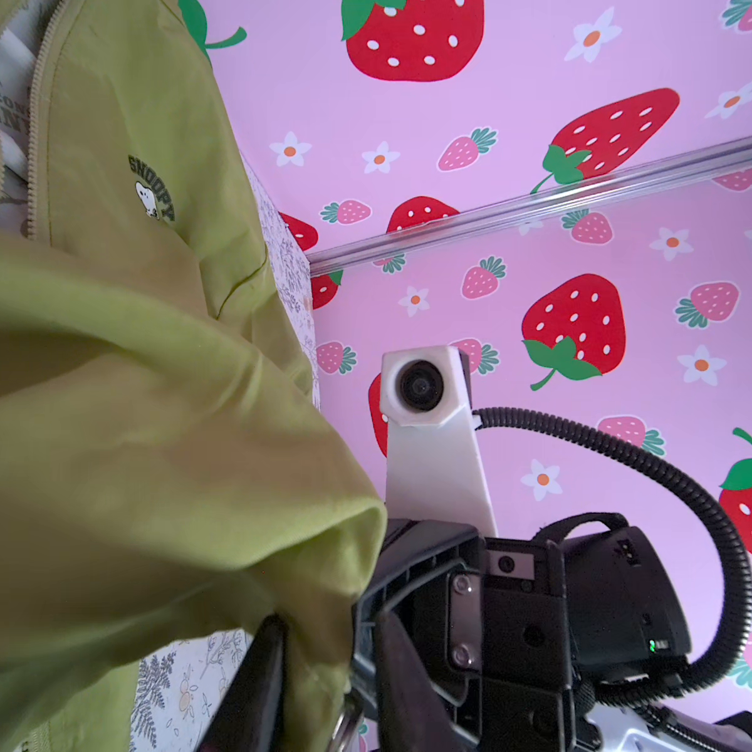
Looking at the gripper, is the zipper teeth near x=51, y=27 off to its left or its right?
My answer: left.
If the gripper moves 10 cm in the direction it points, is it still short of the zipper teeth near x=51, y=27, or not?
yes
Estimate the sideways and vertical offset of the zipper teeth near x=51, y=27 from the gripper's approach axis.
The gripper should go 16.5 cm to the left and 15.9 cm up.
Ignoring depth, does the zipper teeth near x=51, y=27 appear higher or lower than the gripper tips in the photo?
The zipper teeth near x=51, y=27 is higher in the photo.
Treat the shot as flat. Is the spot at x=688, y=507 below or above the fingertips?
The spot at x=688, y=507 appears above the fingertips in the shot.
